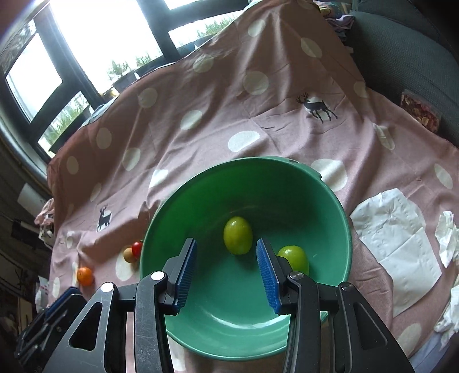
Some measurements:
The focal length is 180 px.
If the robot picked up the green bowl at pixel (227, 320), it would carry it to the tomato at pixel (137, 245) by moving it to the left in the frame.
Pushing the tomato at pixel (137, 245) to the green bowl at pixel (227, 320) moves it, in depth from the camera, closer
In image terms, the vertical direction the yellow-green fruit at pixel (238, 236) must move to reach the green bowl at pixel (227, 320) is down.
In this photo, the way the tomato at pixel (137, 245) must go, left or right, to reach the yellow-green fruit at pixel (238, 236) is right.
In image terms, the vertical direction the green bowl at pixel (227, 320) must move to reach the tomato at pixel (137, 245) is up.
